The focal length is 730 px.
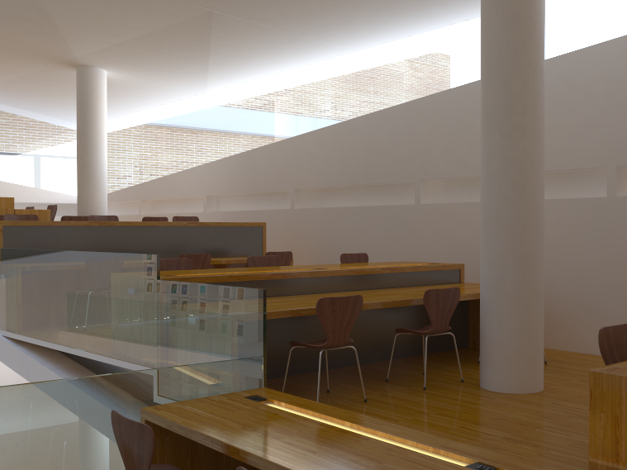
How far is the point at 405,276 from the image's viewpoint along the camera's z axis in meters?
6.41

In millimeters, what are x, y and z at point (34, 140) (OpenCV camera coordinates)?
(-5502, -1872, 14277)

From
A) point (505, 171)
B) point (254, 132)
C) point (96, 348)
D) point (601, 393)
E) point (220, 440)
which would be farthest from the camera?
point (254, 132)

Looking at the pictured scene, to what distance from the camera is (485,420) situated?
425cm

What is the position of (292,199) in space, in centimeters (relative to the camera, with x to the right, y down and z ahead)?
(-29, -47, 975)

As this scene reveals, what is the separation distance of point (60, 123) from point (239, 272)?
411 inches

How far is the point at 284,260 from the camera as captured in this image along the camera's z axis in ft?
27.2

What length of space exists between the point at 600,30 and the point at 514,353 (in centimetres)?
330

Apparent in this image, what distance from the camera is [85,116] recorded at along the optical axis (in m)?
10.4

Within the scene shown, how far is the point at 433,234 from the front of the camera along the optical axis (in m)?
7.90

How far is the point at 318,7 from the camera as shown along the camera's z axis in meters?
7.38

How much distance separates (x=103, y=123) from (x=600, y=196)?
22.7 ft

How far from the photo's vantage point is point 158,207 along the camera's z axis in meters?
13.0

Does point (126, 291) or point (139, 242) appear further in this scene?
point (139, 242)

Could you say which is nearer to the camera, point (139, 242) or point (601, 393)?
point (601, 393)

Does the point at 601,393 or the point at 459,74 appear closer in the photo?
the point at 601,393

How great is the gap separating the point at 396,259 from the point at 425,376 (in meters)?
3.33

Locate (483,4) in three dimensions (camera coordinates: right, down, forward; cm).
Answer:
(117, -159, 511)

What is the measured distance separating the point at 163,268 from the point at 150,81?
5605 millimetres

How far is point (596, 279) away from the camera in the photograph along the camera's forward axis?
21.3 feet

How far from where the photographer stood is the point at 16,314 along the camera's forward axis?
255 inches

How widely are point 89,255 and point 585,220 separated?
4249 mm

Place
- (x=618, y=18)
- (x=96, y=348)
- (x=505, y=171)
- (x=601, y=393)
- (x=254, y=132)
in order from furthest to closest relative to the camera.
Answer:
(x=254, y=132) → (x=618, y=18) → (x=96, y=348) → (x=505, y=171) → (x=601, y=393)
